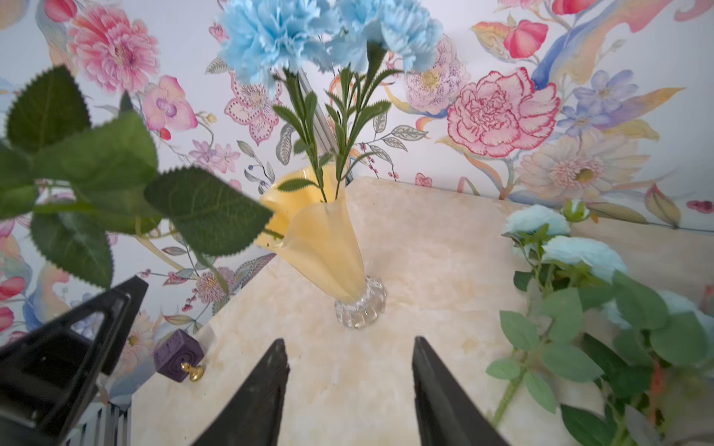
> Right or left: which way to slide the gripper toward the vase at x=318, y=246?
left
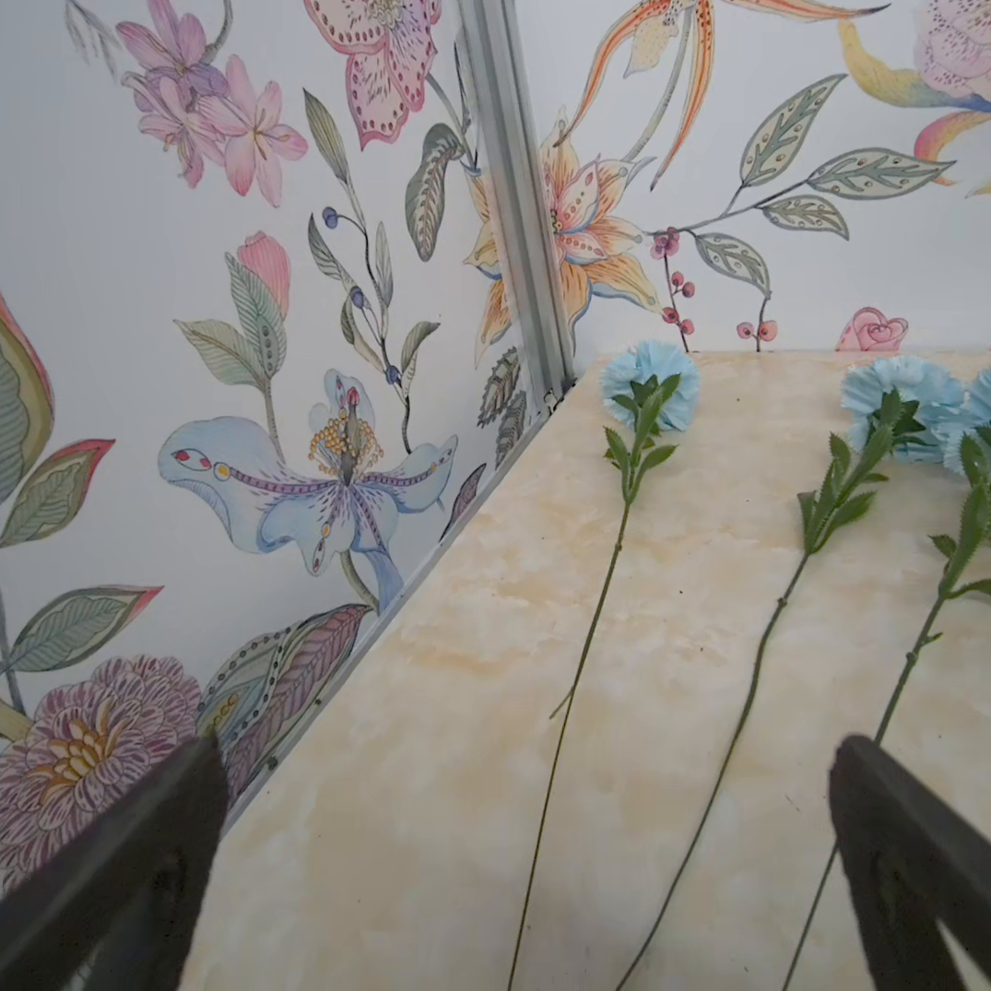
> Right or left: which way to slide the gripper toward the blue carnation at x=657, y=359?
right
